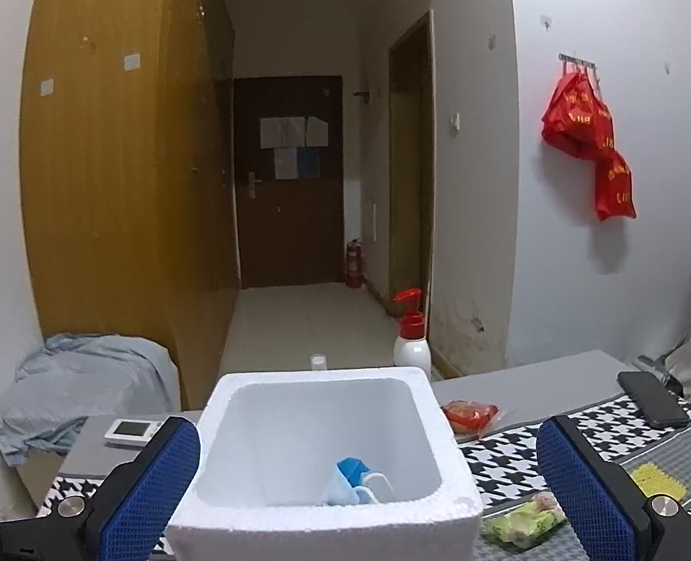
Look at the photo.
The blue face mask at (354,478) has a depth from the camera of 27 cm.
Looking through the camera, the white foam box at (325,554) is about 17 cm away.
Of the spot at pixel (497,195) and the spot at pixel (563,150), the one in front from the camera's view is the spot at pixel (563,150).
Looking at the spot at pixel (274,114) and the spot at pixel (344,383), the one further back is the spot at pixel (274,114).
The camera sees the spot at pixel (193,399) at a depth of 157 cm.
